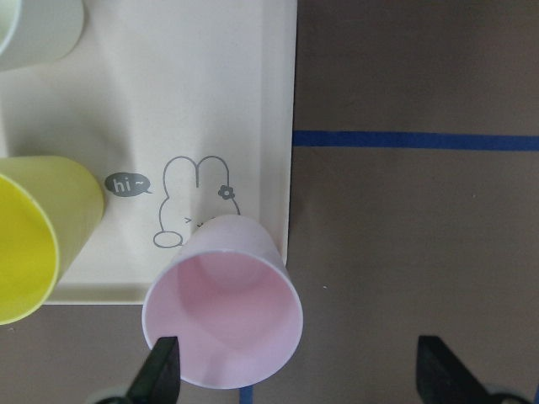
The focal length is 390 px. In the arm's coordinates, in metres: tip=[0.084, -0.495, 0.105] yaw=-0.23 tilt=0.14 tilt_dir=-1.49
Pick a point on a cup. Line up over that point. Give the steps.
Cup: pixel (225, 296)
Going straight down, the gripper lands at: (294, 306)
Offset right in the picture: about -0.042 m
Offset up in the picture: about -0.032 m, ignoring height (the point only appears above the landing spot because of the viewpoint)
Picture right, in the arm's axes = (cos(yaw), sin(yaw)) = (cos(-0.23), sin(-0.23)) = (0.974, -0.228)
Picture up, in the arm's axes = (-sin(yaw), cos(yaw)) = (0.228, 0.974)
Move = offset right * picture right + offset up * picture up = -0.042 * (0.974, -0.228) + (-0.032) * (0.228, 0.974) = (-0.048, -0.022) m
Target = tip + move = (0.084, -0.495) + (-0.048, -0.022) = (0.036, -0.517) m
Length of the move = sqrt((-0.048)^2 + (-0.022)^2) = 0.053 m
Lined up before the move (within 0.02 m)? 0.053 >= 0.02, so no
